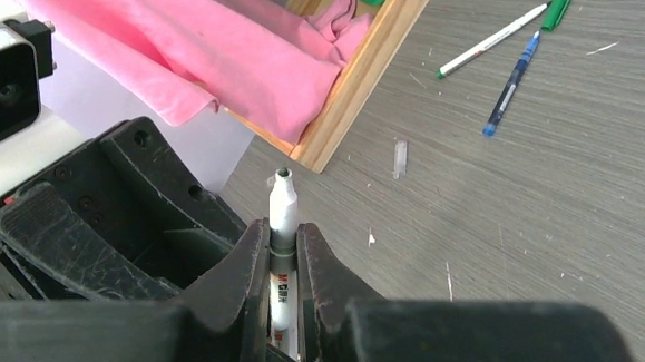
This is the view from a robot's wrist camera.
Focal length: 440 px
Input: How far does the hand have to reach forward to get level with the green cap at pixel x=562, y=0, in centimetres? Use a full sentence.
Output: To be level with the green cap at pixel x=562, y=0, the gripper must still advance 34 centimetres.
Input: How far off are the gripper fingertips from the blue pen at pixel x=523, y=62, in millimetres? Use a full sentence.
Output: Right now, the blue pen at pixel x=523, y=62 is 404 millimetres from the gripper tips.
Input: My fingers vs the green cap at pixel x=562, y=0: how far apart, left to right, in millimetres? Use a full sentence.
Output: Laterally, the green cap at pixel x=562, y=0 lies away from the gripper tips by 276 millimetres right.
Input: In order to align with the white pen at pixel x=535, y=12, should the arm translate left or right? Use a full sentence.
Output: With the gripper as reference, the white pen at pixel x=535, y=12 sits to the right.
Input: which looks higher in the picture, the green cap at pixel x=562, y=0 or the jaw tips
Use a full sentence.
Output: The green cap at pixel x=562, y=0 is higher in the picture.
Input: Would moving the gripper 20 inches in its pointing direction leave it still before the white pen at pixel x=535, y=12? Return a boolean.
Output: false
